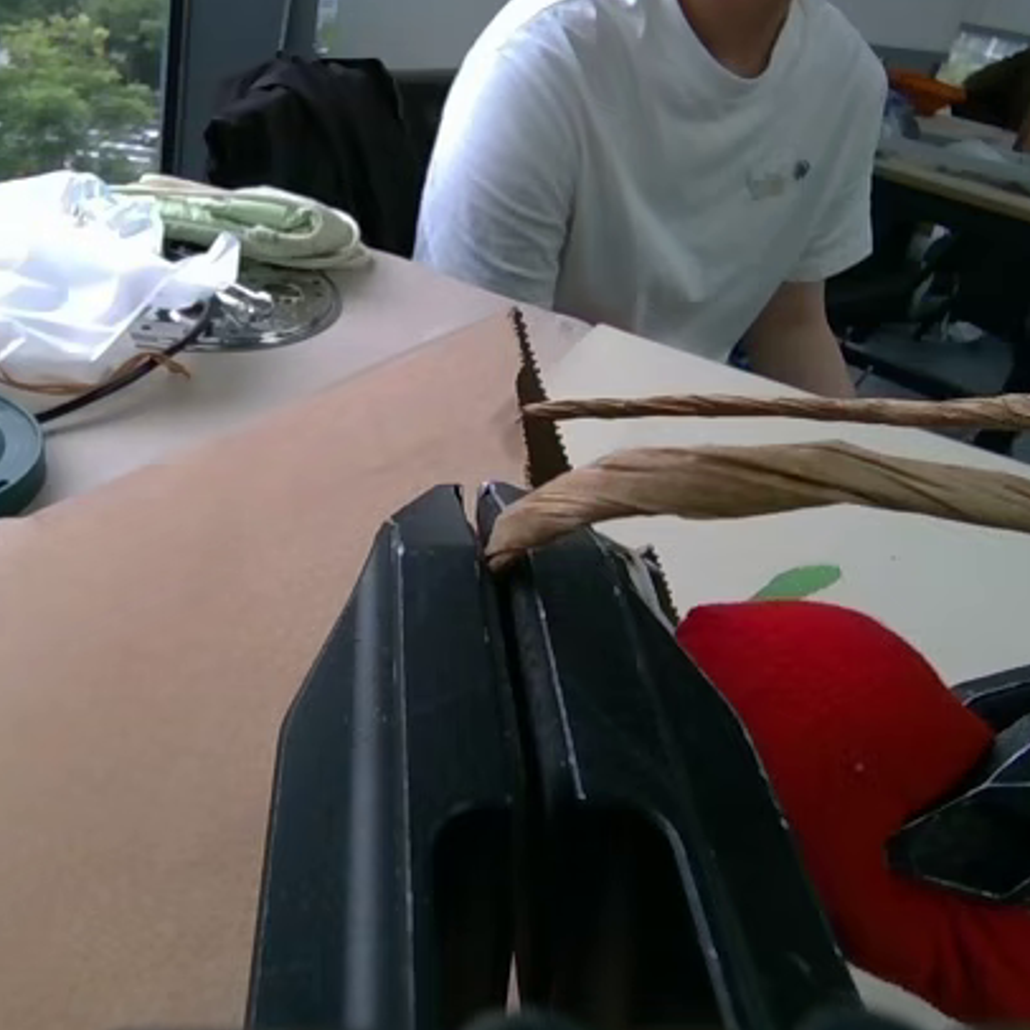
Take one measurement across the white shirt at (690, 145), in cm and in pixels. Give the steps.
Physical size ≈ 39.2 cm
Opposite edges: (460, 76), (868, 198)
Apparent size = √((868 - 460)² + (198 - 76)²) = 426 px
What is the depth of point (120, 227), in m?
0.608
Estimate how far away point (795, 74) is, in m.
0.847
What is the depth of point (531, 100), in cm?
82.5
